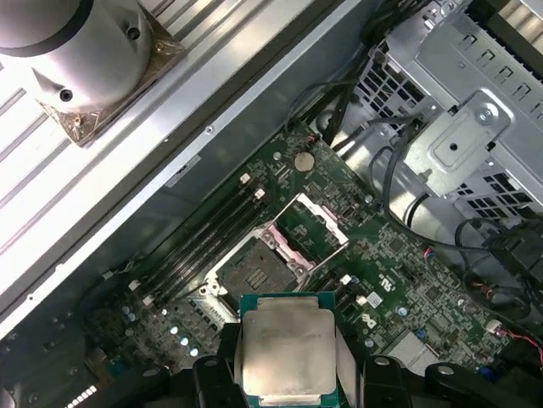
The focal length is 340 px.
(1) Looking at this photo, is the spot at (148, 180) farther from the camera than the spot at (378, 310)?
Solution: no
(2) what is distance between the spot at (40, 137) and the spot at (428, 291)
Solution: roughly 17.5 inches
(3) Range to the spot at (387, 78)?
Solution: roughly 11.4 inches
(4) What's the spatial distance between the spot at (387, 78) and the spot at (378, 310)?
Solution: roughly 8.5 inches
(5) What's the camera's distance to the spot at (40, 137)?
Solution: roughly 14.6 inches
(6) The spot at (30, 100) — depth?
Solution: roughly 14.8 inches
(7) What distance separates the spot at (428, 291) from the camera?
Solution: roughly 12.9 inches
